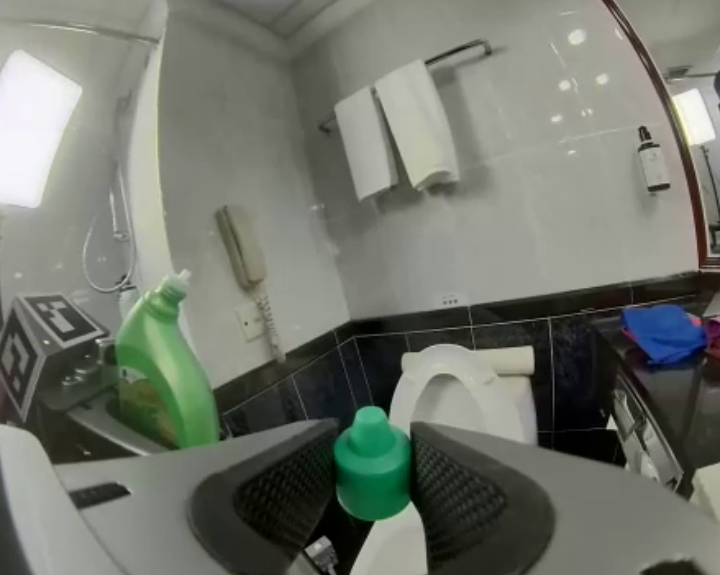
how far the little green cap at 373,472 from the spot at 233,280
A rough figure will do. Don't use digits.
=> six hundred thirty-seven millimetres
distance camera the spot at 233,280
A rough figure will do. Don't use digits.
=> six hundred sixteen millimetres
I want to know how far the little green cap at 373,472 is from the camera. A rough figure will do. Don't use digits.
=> eighty-one millimetres
